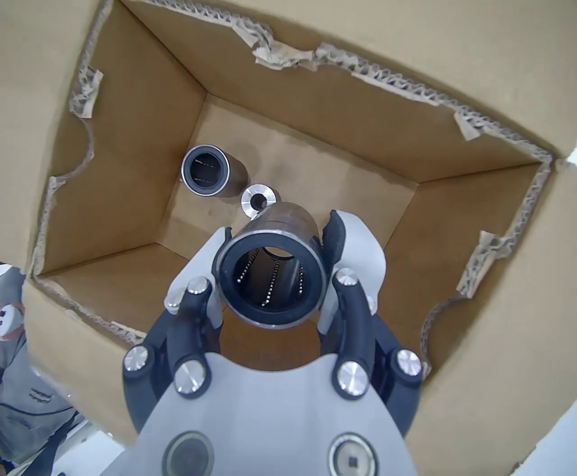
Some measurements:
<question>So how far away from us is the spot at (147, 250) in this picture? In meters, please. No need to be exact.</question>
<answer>0.28 meters.</answer>
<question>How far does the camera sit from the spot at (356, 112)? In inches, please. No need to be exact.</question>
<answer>6 inches.</answer>
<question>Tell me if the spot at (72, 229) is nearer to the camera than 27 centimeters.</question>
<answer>Yes.</answer>
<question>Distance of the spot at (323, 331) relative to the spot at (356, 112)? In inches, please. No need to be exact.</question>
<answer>6 inches.</answer>
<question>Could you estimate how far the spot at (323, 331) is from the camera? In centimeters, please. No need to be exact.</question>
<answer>9 centimeters.</answer>
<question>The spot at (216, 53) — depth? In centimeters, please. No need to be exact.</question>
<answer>16 centimeters.</answer>
